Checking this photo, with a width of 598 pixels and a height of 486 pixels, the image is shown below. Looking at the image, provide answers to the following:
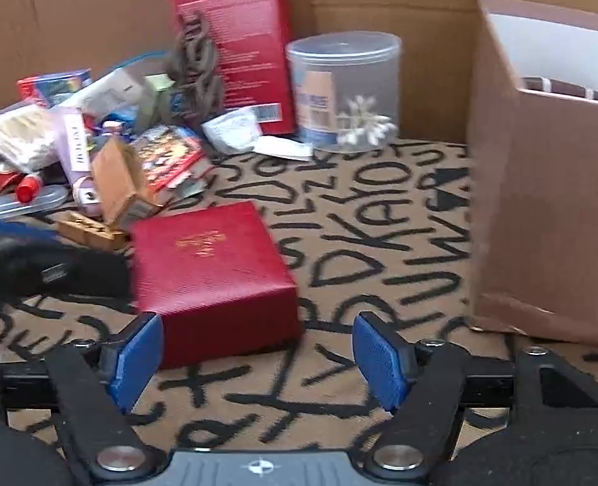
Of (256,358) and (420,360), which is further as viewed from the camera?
(256,358)

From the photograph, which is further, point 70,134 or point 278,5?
point 278,5

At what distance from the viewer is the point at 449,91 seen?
0.395m

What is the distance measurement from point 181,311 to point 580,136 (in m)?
0.166

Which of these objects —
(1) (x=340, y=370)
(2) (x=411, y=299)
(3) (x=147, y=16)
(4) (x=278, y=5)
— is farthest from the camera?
(3) (x=147, y=16)

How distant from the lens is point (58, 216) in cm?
33.1

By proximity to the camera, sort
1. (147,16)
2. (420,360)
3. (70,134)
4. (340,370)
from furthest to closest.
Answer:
(147,16)
(70,134)
(340,370)
(420,360)

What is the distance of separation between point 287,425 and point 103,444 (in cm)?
12.8

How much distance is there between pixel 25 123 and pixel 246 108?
0.196 m

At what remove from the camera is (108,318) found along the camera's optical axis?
0.756 feet

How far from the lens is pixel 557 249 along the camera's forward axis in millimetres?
173

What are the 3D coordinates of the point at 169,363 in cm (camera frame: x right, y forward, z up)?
(-5.6, 19.8, -5.4)

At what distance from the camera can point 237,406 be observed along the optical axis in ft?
0.605

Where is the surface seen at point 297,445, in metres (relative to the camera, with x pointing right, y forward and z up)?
(0.001, 0.168, -0.077)

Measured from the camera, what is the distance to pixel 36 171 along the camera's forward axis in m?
0.334

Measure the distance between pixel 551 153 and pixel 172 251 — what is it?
0.167 meters

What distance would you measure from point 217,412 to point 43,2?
507 millimetres

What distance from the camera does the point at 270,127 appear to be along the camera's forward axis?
0.390 metres

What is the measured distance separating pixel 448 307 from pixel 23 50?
563mm

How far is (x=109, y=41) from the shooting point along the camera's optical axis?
453 millimetres

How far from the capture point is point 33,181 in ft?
0.953

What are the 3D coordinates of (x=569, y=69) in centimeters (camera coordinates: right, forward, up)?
(23.8, 34.0, 14.4)
